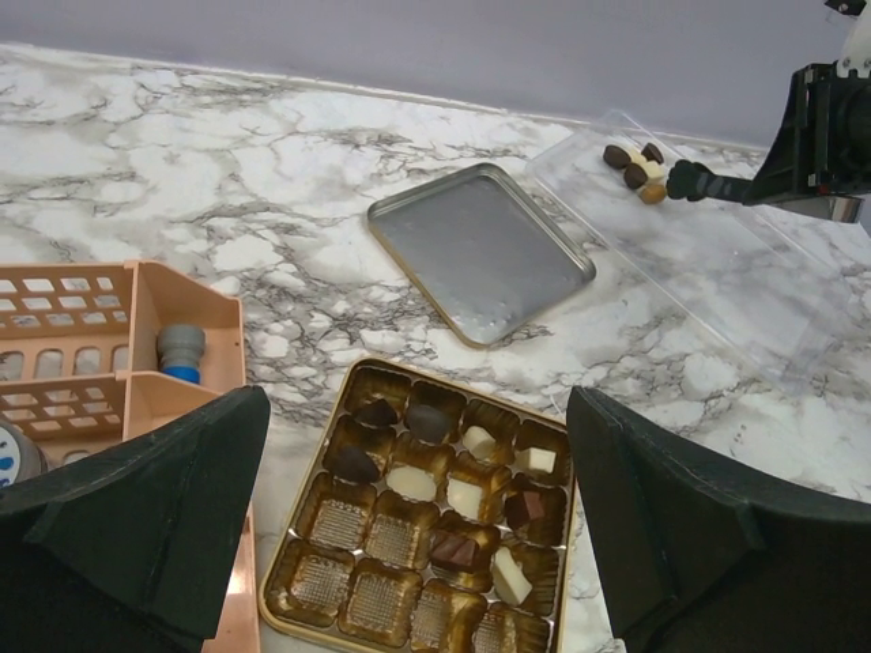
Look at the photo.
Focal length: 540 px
Query: Would the fingertips move past the peach organizer at pixel (83, 387) with the gripper advancing 5.7 inches? Format: JSON
Result: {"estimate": true}
Query: Which sideways move, left or right, gets the gripper away from the peach organizer at pixel (83, 387)? Format: JSON
Result: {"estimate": "right"}
Query: quick one: does the peach organizer at pixel (83, 387) move right or left to get to the tray at pixel (351, 584)? Format: JSON
Result: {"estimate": "right"}
Query: Vertically in the frame, which direction is the tray at pixel (351, 584) from the peach organizer at pixel (83, 387): down or up? Format: JSON
Result: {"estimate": "down"}
